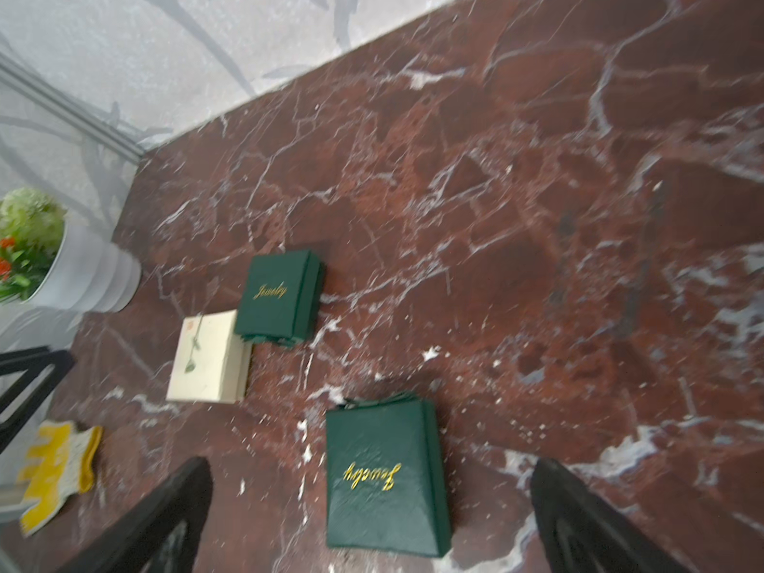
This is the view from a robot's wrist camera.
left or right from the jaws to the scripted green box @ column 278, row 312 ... Left.
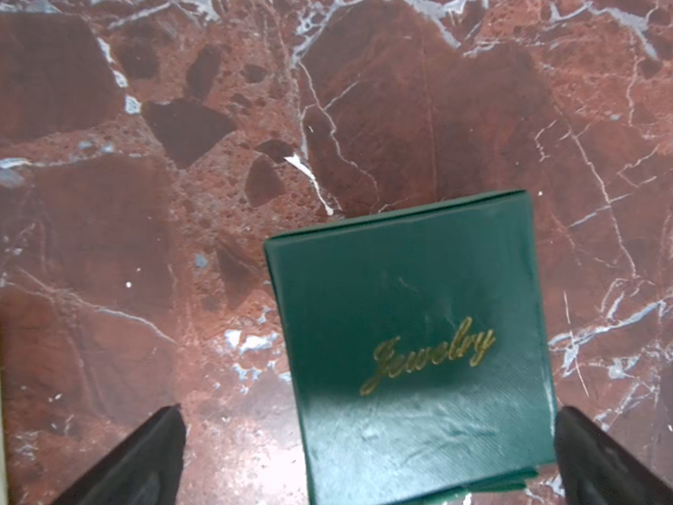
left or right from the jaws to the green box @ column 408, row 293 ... Right.
